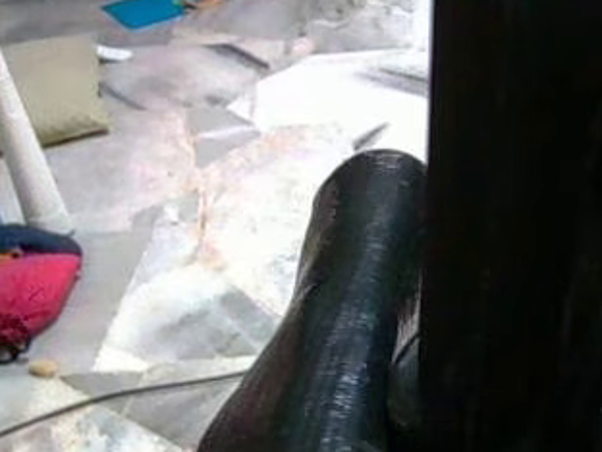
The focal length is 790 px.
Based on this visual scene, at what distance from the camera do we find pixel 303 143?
1.575m

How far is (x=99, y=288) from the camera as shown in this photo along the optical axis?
131.0 cm

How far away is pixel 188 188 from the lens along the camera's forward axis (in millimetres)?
1503

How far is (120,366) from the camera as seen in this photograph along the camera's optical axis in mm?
1175

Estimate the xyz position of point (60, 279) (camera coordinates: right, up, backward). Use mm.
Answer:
(-363, -80, -1276)

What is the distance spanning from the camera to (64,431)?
3.596 feet

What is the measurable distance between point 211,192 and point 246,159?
115 mm

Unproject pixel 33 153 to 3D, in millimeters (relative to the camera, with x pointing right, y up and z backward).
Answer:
(-418, 116, -1327)

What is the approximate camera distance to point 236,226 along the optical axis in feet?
4.560

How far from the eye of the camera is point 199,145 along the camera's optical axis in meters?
1.614

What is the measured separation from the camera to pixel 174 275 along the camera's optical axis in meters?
1.315

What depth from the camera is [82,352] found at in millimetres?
1207

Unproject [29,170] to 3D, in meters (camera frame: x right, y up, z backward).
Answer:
(-0.425, 0.089, -1.331)
